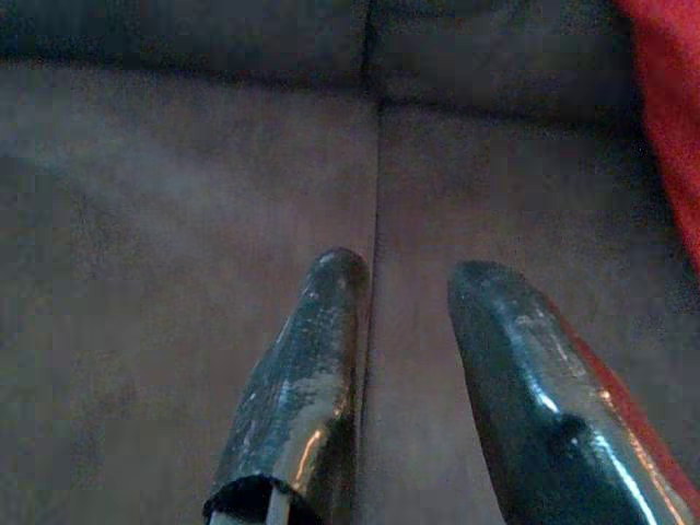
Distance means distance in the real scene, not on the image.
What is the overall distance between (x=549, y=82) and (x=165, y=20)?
0.372 metres

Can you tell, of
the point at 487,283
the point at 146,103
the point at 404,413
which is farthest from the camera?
the point at 146,103

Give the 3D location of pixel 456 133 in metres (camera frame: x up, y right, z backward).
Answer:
(0.123, 0.107, -0.447)

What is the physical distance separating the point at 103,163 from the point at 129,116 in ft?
0.202

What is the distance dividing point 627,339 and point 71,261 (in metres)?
0.405

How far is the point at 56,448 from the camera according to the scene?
253 millimetres

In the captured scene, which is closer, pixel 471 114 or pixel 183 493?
pixel 183 493

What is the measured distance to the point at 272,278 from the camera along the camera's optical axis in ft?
1.046

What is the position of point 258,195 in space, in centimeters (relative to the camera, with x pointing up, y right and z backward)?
(4.9, -7.6, -35.8)

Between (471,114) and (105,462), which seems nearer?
(105,462)

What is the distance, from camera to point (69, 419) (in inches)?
10.21

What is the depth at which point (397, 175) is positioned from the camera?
40.9cm

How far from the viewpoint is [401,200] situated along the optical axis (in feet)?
1.289

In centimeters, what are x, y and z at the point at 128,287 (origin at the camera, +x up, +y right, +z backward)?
(-2.2, -15.3, -30.0)

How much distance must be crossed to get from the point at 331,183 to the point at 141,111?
188 millimetres

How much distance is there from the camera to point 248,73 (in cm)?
44.5

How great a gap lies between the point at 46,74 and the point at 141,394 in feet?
1.090

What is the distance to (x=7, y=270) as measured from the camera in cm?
29.6

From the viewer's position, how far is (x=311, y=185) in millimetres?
374

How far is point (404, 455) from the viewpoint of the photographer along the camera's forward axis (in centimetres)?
28.9

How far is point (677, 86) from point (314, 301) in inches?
15.86

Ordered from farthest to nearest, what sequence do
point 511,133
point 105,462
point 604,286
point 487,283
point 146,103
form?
point 511,133 > point 146,103 > point 604,286 > point 105,462 > point 487,283

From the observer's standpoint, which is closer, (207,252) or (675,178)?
(207,252)
